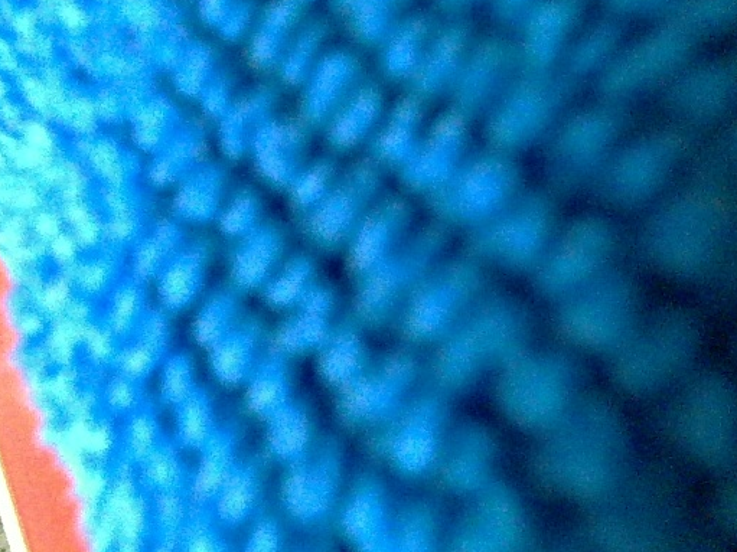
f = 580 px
(1) Find a blue fuzzy towel. Give the pixel, then the depth in mm.
Solution: (x=403, y=241), 23 mm
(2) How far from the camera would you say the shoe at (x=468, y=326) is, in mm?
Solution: No shoe in view
(3) Along the viewing direction, how far away is the spot at (x=544, y=395), in mm?
Solution: 20 mm
(4) What distance is the spot at (x=573, y=459) from the camera at, in mm?
Solution: 19 mm
